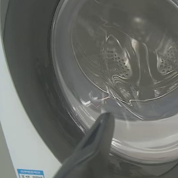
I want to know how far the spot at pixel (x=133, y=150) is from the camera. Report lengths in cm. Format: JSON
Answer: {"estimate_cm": 36.4}
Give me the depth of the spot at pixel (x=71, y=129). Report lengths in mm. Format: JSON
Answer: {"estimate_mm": 481}
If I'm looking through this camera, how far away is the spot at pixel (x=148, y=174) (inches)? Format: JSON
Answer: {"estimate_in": 13.4}
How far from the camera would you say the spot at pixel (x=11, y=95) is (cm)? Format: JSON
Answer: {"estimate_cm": 51.5}
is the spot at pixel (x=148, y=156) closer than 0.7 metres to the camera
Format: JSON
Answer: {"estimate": true}
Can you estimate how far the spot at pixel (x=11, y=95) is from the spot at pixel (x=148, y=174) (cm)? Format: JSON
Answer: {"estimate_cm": 32.7}
